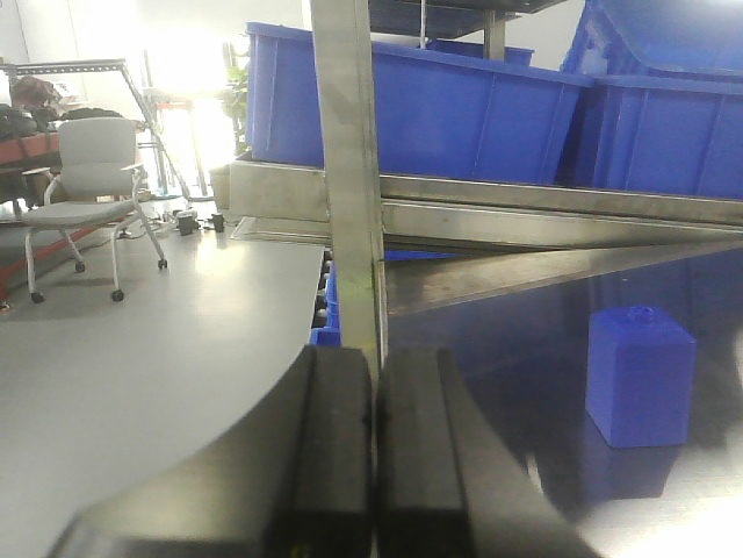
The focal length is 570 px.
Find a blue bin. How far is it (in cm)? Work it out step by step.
Position in the image: (651, 134)
Edges: (652, 191), (661, 77)
Size in pixels = sqrt((661 - 652)**2 + (191 - 77)**2) = 114 px
Actual size ~ 14.6 cm
Depth = focal length * actual size / size in pixels = 570 * 14.6 / 114 = 73.0 cm
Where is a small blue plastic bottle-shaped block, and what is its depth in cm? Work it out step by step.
Position in the image: (641, 351)
Edges: (637, 447), (644, 307)
Size in pixels = sqrt((644 - 637)**2 + (447 - 307)**2) = 140 px
Actual size ~ 8.0 cm
Depth = focal length * actual size / size in pixels = 570 * 8.0 / 140 = 32.6 cm
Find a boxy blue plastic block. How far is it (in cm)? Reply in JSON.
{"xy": [685, 40], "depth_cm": 101.8}
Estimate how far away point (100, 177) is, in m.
2.985
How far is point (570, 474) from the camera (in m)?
0.316
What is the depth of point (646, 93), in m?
0.731
